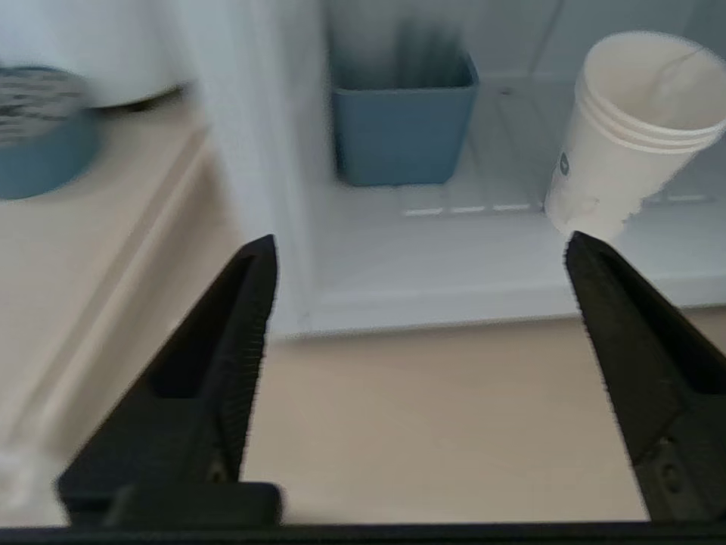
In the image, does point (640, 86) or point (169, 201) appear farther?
point (169, 201)

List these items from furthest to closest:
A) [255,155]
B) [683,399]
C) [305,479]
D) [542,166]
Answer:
1. [542,166]
2. [305,479]
3. [255,155]
4. [683,399]

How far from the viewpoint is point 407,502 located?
27.5cm

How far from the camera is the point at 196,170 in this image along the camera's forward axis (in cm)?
41.2

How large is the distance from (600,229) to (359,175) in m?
0.160

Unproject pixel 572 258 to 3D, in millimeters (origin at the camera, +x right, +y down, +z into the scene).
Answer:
(54, -4, 125)

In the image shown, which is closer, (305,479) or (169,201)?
(305,479)

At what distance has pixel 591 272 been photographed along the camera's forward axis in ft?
0.375

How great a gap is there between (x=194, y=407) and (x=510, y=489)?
25.1cm

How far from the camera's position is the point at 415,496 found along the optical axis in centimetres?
27.7

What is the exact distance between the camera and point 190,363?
87 millimetres

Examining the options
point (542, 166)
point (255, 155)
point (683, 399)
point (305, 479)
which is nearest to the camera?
point (683, 399)

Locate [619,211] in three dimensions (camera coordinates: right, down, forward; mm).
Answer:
(151, -36, 282)

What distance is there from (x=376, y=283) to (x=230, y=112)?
14.4 centimetres

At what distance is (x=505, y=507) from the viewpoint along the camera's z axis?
0.271 m

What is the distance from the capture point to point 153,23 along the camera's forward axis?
0.442 metres

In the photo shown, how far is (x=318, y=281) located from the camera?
288 mm

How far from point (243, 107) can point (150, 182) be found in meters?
0.291

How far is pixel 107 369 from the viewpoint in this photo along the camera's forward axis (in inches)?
12.02

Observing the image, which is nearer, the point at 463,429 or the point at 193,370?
the point at 193,370

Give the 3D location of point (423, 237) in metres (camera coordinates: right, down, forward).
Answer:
(0.040, -0.024, 0.324)

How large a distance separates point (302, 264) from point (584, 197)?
0.165 metres
